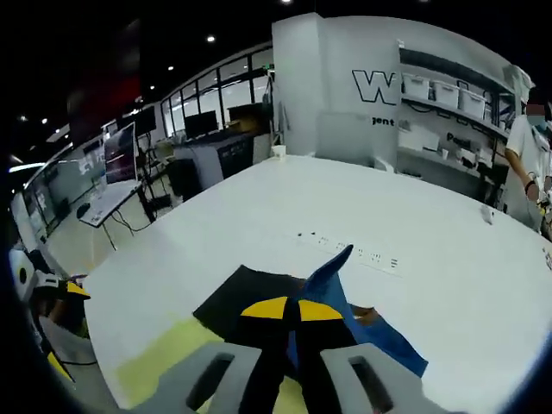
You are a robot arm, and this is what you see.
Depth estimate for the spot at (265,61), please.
2.53 meters.
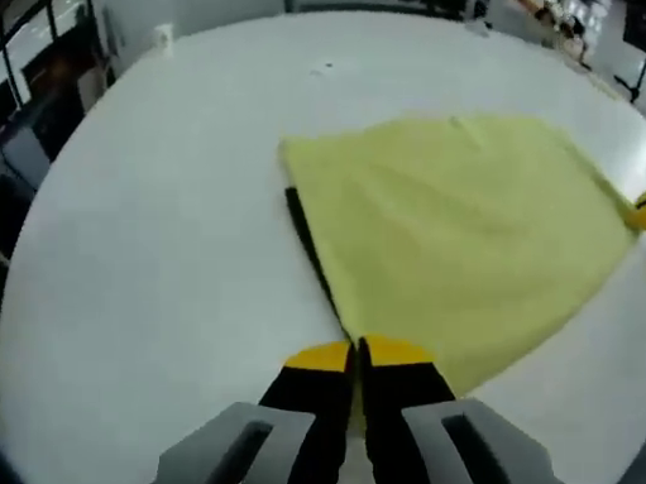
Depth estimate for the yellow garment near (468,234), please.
0.16 meters.
